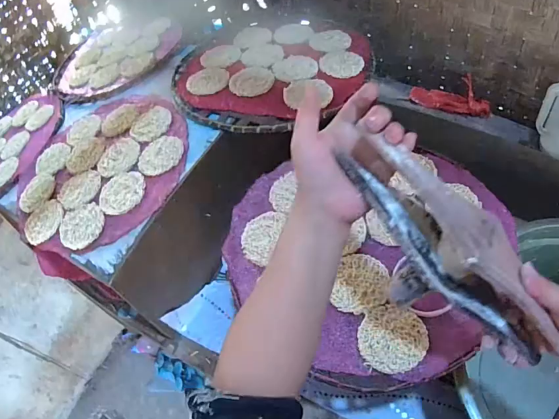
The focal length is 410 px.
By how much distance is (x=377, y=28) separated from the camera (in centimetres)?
80.7

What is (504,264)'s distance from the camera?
283 millimetres

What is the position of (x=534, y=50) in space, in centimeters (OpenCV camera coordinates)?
(47.7, -32.1, 62.8)

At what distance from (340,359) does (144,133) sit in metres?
0.50

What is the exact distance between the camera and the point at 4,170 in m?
0.70

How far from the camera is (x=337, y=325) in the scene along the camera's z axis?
1.513 ft

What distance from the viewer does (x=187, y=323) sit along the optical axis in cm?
70.7

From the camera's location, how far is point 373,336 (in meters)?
0.44

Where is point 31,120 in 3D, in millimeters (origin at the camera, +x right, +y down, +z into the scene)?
(-584, -214, 805)

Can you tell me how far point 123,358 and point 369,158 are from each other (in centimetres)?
148.0

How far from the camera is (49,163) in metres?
0.68

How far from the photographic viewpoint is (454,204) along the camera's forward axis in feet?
0.97

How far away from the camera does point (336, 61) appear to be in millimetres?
705

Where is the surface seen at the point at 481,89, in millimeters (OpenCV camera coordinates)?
(426, -269, 772)

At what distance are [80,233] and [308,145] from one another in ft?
1.34
